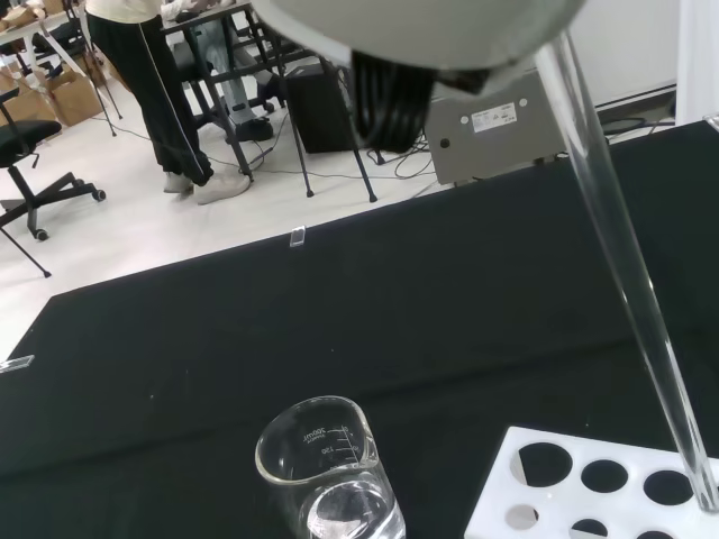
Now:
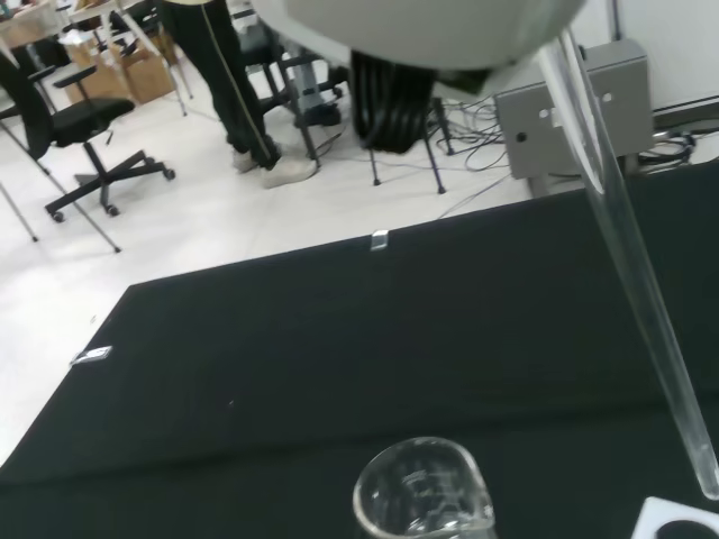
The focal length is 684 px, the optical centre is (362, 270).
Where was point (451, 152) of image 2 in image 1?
[381, 161]
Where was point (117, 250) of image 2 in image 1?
[46, 275]
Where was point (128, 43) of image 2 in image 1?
[54, 65]
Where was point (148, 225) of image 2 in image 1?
[79, 247]
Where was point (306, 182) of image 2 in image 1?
[240, 196]
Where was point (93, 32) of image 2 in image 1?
[16, 55]
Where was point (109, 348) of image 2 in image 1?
[30, 357]
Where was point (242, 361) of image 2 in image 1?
[163, 357]
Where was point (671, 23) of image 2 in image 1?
[578, 30]
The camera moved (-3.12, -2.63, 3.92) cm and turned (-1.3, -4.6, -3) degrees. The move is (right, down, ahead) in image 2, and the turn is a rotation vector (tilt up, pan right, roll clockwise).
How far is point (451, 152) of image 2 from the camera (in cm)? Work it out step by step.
Match in image 1: (381, 161)
Lens distortion: small
Without the rotation = (381, 161) rotated by (1.3, 4.6, 3) degrees = (443, 147)
Shift in x = 443 - 451 = -8 px, too small to triangulate
Estimated depth ≈ 286.7 cm
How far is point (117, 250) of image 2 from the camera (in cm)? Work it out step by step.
Match in image 1: (46, 275)
Lens distortion: small
Without the rotation = (46, 275) rotated by (1.3, 4.6, 3) degrees = (111, 245)
Shift in x = 111 - 117 = -6 px, too small to triangulate
Estimated depth ≈ 296.9 cm
